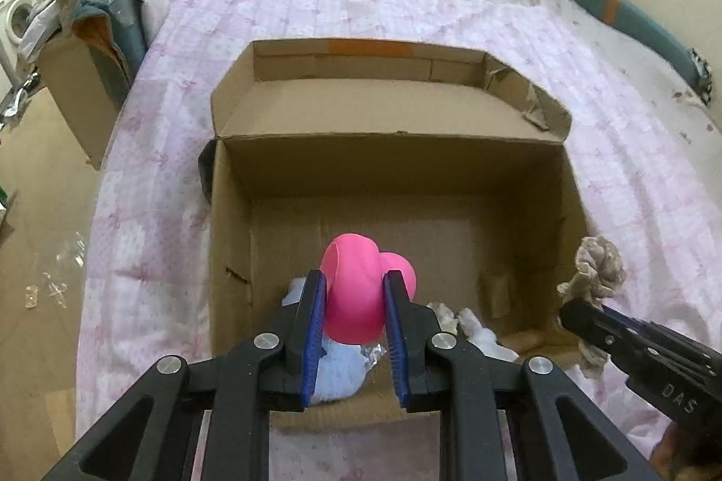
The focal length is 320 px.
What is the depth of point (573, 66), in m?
0.588
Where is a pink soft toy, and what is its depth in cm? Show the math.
Location: (352, 264)
Edge pixels: (333, 340), (381, 252)
Size in pixels = sqrt((381 - 333)^2 + (340 - 252)^2) = 100 px
True size ≈ 4.0 cm
Distance = focal length * true size / size in pixels = 320 * 4.0 / 100 = 12.8 cm
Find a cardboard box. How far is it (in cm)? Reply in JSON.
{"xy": [428, 151], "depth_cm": 24.1}
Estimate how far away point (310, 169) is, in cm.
25.3
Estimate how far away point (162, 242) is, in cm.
28.1
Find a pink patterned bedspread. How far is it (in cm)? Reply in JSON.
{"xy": [146, 297], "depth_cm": 25.1}
